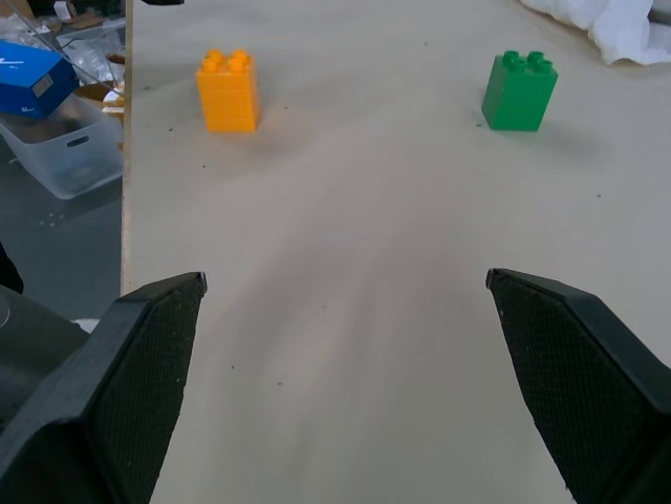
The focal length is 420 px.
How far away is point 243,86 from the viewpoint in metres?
0.249

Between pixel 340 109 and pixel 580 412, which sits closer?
pixel 580 412

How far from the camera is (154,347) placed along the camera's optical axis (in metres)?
0.072

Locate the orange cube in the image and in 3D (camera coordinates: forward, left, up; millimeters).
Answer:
[229, 92], at (250, 61, 96)

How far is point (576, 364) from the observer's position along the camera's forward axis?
69 millimetres

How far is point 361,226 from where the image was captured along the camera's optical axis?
20.3 centimetres

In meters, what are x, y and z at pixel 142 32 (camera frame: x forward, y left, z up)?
(0.410, 0.187, 0.218)

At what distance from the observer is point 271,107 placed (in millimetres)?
293

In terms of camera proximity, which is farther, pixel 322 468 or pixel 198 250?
pixel 198 250

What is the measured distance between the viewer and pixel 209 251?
0.191 meters

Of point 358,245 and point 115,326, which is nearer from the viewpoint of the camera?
point 115,326

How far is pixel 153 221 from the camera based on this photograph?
206 millimetres

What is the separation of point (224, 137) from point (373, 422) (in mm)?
201

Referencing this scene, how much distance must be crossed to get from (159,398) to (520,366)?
73 mm

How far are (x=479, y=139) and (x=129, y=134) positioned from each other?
0.734ft

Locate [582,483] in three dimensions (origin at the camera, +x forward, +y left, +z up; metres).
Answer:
(0.068, -0.042, -0.039)

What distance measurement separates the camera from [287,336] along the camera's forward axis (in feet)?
0.519

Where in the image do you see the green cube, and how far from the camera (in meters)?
[518,90], 0.255 meters
